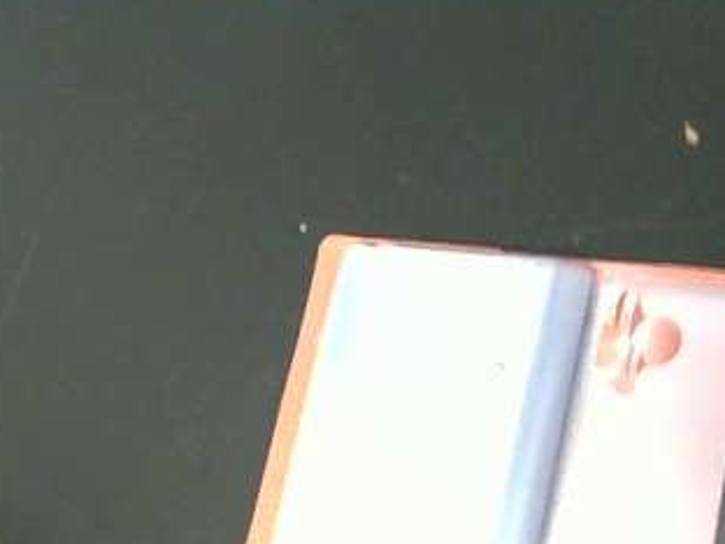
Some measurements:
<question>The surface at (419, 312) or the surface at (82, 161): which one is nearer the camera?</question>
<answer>surface at (419, 312)</answer>
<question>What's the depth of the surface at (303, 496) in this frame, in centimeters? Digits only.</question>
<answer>24.6</answer>
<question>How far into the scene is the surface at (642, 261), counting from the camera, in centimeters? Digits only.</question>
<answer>23.2</answer>
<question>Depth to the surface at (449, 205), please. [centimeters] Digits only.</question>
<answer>26.6</answer>
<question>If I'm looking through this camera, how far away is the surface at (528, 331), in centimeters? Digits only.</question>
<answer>22.9</answer>
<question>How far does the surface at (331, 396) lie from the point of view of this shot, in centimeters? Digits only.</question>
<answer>25.1</answer>
